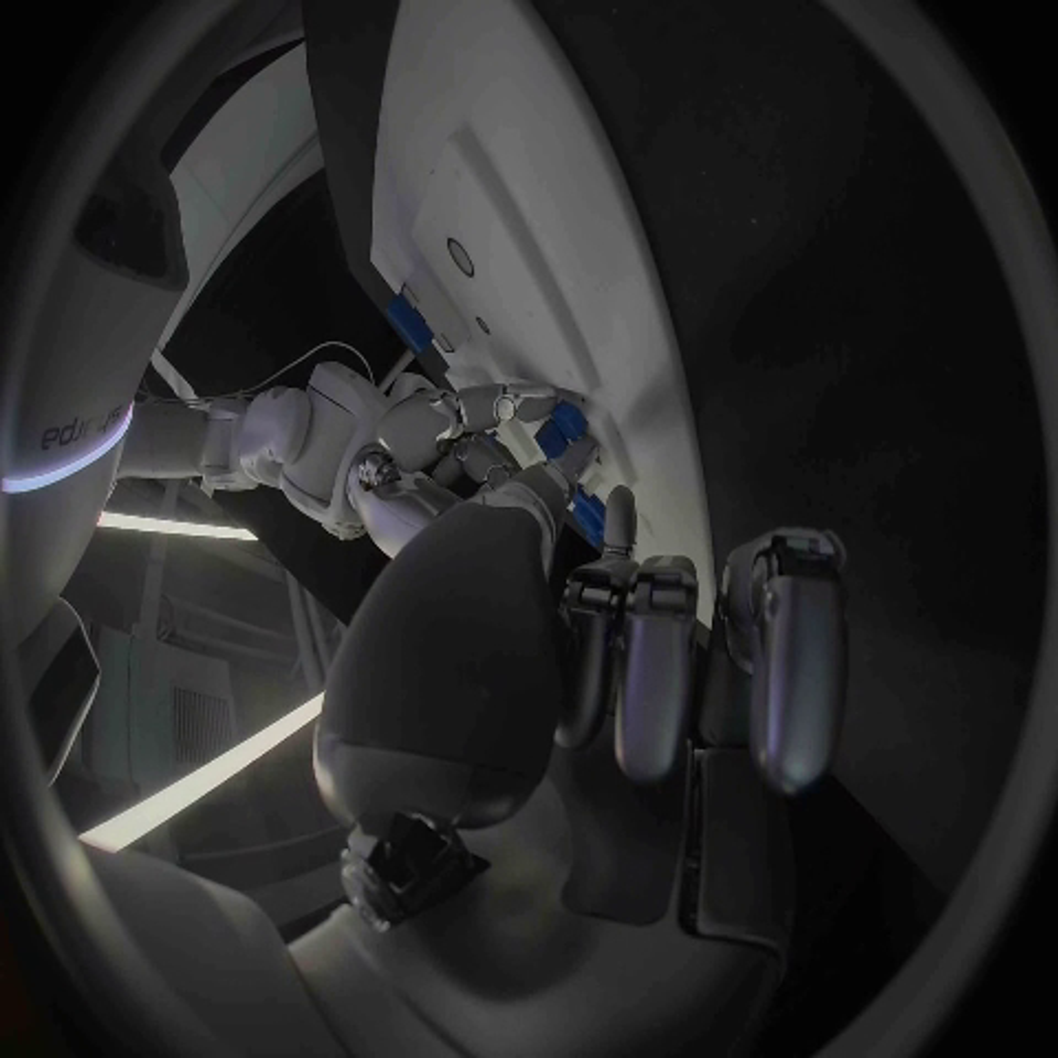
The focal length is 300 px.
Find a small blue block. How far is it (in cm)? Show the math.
Pixel: (402, 314)
Edges: (392, 301), (427, 347)
Span in the image = √((427 - 392)² + (347 - 301)²) = 58 px
True span ≈ 5.7 cm
Depth = focal length · true span / span in the image = 300 · 5.7 / 58 = 29.5 cm
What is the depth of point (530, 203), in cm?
8.8
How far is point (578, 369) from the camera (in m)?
0.138
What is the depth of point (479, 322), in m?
0.188
